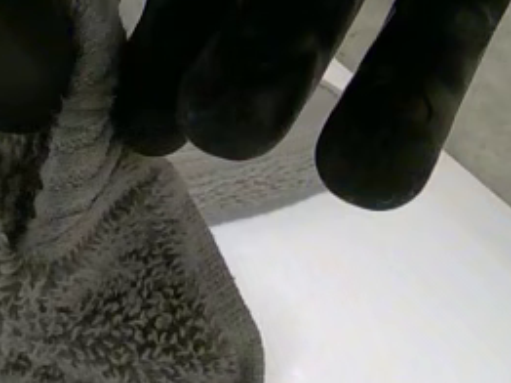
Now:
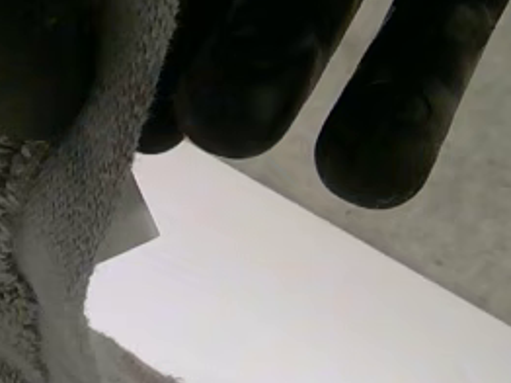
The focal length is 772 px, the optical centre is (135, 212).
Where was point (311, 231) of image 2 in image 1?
[482, 199]
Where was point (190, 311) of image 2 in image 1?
[396, 246]
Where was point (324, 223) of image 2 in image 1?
[491, 196]
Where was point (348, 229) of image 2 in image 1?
out of view
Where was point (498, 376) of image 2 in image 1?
out of view
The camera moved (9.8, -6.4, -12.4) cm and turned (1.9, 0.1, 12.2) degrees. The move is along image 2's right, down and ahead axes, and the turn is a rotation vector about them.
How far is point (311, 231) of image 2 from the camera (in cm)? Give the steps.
Match in image 1: (482, 199)
Lens distortion: small
Without the rotation = (482, 199) rotated by (-1.9, -0.1, -12.2) degrees = (472, 152)
Disparity in x = 472 − 311 = 161 px
Pixels from centre = 472 − 135 = 337 px
Depth = (focal length × move right − pixels from centre × move ahead) / disparity = (772 × 9.8 − 337 × (-12.4)) / 161 = (7565.6 − (-4178.8)) / 161 = 11744.4 / 161 = 72.9 cm
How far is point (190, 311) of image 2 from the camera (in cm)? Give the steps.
Match in image 1: (396, 246)
Lens distortion: small
Without the rotation = (396, 246) rotated by (-1.9, -0.1, -12.2) degrees = (399, 216)
Disparity in x = 399 − 190 = 209 px
Pixels from centre = 399 − 135 = 264 px
Depth = (focal length × move right − pixels from centre × move ahead) / disparity = (772 × 9.8 − 264 × (-12.4)) / 209 = (7565.6 − (-3273.6)) / 209 = 10839.2 / 209 = 51.9 cm
